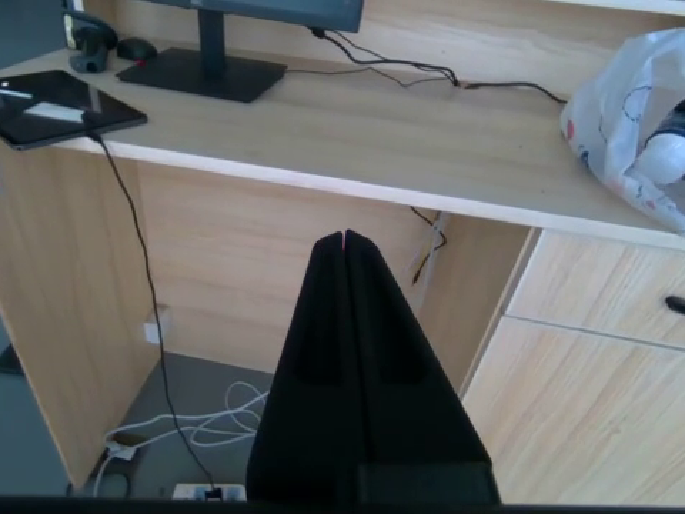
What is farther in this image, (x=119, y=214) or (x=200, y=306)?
(x=200, y=306)

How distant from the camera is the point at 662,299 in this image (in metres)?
0.58

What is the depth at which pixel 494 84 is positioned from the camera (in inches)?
35.84

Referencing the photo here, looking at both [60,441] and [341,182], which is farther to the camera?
[60,441]

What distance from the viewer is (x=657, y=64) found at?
65.6 cm

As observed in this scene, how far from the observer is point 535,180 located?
1.894 feet

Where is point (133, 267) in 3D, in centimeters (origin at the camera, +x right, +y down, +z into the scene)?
(-54.1, 2.9, 115.9)

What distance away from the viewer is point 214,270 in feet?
4.17

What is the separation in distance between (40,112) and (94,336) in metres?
0.63

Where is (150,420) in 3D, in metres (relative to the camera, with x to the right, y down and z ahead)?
(-0.558, 0.477, 1.296)

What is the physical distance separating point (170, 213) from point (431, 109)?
0.74 metres

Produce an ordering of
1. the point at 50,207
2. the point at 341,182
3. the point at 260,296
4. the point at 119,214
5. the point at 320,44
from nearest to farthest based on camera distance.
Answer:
the point at 341,182, the point at 50,207, the point at 320,44, the point at 119,214, the point at 260,296

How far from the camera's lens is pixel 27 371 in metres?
0.76

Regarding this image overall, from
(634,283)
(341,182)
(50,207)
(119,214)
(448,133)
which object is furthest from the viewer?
(119,214)

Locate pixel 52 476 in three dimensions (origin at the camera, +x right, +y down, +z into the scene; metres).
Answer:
(-0.771, 0.583, 1.158)

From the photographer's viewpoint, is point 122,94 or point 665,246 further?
point 122,94

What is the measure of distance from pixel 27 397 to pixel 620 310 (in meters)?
1.51

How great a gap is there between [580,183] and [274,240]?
0.76 m

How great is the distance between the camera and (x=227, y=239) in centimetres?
120.5

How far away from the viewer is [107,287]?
1033 mm

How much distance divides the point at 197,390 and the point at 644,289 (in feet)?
3.98

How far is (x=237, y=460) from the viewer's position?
1.25 metres

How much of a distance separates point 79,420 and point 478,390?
2.949 feet
